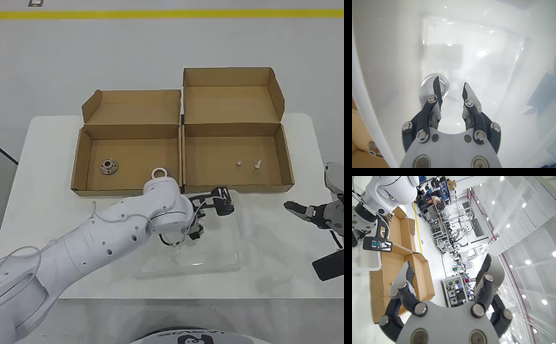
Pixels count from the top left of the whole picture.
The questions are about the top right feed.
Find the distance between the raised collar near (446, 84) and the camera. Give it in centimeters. 14.4 centimeters
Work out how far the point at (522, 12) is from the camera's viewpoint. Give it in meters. 0.104 meters
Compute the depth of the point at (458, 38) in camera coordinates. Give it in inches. 4.6 inches
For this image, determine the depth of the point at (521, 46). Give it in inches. 4.9 inches
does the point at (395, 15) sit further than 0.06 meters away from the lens yep
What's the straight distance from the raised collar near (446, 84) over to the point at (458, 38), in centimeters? 7.8 centimeters
